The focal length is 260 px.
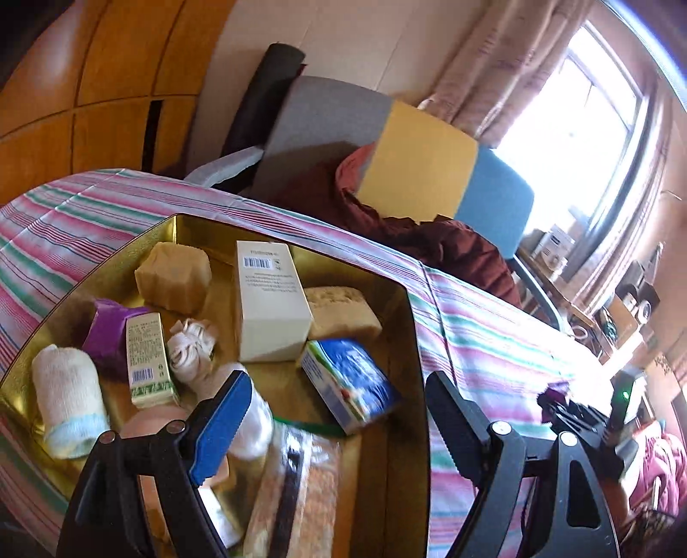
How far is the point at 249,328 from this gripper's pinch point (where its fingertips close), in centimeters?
7.0

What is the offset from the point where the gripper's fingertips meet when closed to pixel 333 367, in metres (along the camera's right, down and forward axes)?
(-0.003, 0.013, 0.052)

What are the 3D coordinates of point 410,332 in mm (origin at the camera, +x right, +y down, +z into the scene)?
(64, 29, 225)

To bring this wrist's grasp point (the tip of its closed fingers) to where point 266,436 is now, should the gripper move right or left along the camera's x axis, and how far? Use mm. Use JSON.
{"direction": "left", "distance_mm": 39}

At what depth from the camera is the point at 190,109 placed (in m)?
0.84

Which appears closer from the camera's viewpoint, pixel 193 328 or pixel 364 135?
pixel 193 328

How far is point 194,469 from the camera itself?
0.180 feet

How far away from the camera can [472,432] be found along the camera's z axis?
0.07 meters

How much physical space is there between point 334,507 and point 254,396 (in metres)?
0.08

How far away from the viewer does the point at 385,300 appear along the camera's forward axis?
281 millimetres

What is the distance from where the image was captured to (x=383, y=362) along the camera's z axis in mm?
246

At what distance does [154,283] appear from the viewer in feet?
0.61

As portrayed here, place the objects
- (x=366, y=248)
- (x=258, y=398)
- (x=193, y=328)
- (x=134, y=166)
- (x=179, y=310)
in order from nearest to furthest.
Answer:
(x=258, y=398) → (x=193, y=328) → (x=179, y=310) → (x=366, y=248) → (x=134, y=166)

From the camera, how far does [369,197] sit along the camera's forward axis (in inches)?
35.31

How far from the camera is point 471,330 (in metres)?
0.36

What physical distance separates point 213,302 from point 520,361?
45.1 cm

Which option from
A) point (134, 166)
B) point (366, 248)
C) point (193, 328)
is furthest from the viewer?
point (134, 166)

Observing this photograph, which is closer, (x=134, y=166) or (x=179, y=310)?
(x=179, y=310)

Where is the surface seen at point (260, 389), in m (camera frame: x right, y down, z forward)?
(-0.059, 0.069, 0.188)

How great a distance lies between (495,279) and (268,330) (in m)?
0.67

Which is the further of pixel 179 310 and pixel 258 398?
pixel 179 310

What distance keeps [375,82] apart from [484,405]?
1.23 m

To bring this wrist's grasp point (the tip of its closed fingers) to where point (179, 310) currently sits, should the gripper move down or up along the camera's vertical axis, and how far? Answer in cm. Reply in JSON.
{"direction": "up", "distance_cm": 2.5}

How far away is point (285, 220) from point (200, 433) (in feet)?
1.25

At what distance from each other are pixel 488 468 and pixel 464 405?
28 millimetres

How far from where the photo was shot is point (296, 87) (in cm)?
72.8

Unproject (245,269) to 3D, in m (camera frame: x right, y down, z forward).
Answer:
(-0.071, -0.024, 0.196)
